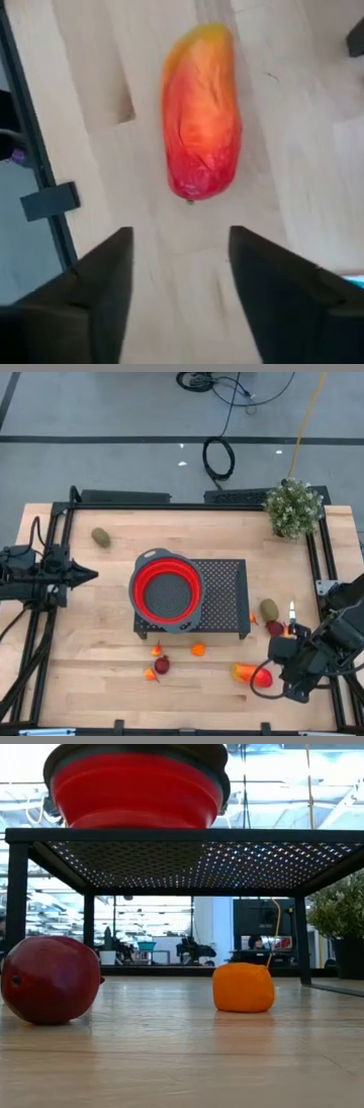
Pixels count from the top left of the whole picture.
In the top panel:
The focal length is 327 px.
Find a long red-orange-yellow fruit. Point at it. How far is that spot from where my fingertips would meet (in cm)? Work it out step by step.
Where the fingertips would meet: pixel (181, 238), depth ~ 10.9 cm
Long red-orange-yellow fruit: pixel (200, 111), depth ~ 20.7 cm
Forward = object depth - fingertip depth = 20.7 - 10.9 = 9.8 cm
Right of the fingertips ~ 2.2 cm
Down from the fingertips ~ -6.4 cm
Distance = sqrt(forward**2 + right**2 + down**2) = sqrt(9.8**2 + 2.2**2 + (-6.4)**2) = 11.9 cm
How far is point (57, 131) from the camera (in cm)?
29.1
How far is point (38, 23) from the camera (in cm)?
28.2
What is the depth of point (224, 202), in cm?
26.1
